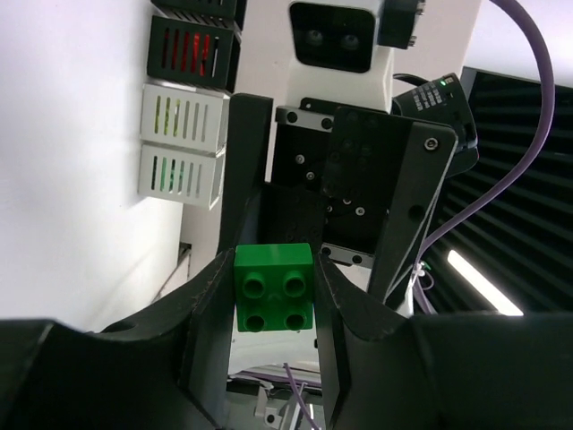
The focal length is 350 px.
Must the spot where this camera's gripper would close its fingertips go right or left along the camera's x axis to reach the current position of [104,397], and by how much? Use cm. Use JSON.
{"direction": "left", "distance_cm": 1.9}

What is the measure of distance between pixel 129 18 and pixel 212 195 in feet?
0.846

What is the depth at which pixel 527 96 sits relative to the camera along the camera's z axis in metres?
2.608

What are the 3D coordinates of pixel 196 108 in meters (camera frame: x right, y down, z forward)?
(-0.126, -0.144, 0.473)

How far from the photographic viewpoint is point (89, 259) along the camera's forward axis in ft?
1.310

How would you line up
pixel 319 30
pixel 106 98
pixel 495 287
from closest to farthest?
1. pixel 319 30
2. pixel 106 98
3. pixel 495 287

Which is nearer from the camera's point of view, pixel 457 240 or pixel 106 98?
pixel 106 98

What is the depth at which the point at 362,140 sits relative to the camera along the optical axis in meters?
0.188

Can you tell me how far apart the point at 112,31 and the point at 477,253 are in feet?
8.704

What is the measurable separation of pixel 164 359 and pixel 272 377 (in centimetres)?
100.0

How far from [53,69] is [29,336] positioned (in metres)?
0.328

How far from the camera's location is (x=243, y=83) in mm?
782

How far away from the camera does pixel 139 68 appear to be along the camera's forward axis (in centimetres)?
44.2

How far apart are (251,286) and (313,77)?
0.123 metres

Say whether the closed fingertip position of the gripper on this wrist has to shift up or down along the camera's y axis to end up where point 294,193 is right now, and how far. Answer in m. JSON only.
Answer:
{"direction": "up", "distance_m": 0.032}

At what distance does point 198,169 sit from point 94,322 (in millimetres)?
240

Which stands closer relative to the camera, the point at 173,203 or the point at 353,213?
the point at 353,213

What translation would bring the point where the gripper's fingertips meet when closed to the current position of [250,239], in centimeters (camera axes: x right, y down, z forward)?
(-1.5, -0.5, 4.5)

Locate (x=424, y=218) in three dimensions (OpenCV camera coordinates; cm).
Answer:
(6.5, 0.1, 16.9)

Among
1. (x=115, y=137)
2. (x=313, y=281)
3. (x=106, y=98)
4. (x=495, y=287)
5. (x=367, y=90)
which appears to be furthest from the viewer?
(x=495, y=287)

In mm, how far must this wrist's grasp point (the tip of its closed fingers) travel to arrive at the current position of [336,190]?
70

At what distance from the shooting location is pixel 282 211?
0.217 m

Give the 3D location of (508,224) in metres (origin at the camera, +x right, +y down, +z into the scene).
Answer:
(1.480, 0.061, 2.350)

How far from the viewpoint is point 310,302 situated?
0.141 meters

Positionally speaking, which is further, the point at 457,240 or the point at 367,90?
the point at 457,240

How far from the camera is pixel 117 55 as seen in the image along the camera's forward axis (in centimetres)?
38.3

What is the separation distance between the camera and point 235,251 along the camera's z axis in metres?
0.145
